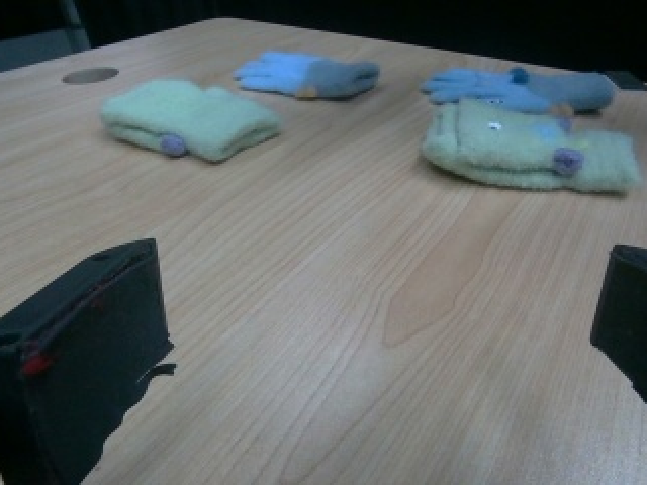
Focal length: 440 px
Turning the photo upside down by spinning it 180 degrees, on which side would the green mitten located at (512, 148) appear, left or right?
left
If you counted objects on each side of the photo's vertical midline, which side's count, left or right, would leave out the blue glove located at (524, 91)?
left
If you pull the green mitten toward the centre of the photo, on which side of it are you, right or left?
left
